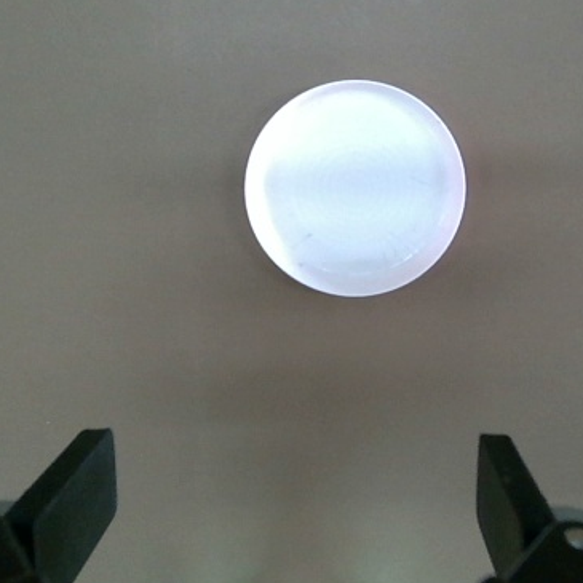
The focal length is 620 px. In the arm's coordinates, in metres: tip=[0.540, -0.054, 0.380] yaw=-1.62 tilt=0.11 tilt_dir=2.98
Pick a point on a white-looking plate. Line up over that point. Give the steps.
White-looking plate: pixel (355, 168)
Going straight down, the gripper lands at: (330, 193)
Error right in the picture ≈ 0.021 m
Error up in the picture ≈ 0.021 m
Picture right, in the arm's axes = (cos(yaw), sin(yaw)) = (cos(-1.62), sin(-1.62)) = (-0.049, -0.999)
Picture up, in the arm's axes = (-sin(yaw), cos(yaw)) = (0.999, -0.049)
Move = error right × picture right + error up × picture up = 0.021 × (-0.049, -0.999) + 0.021 × (0.999, -0.049) = (0.020, -0.022) m
New position = tip + move = (0.540, -0.054) + (0.020, -0.022) = (0.560, -0.076) m
Length of the move = √(0.020² + (-0.022)²) = 0.030 m
Lined up already (within 0.02 m)? 0.030 ≥ 0.02, so no
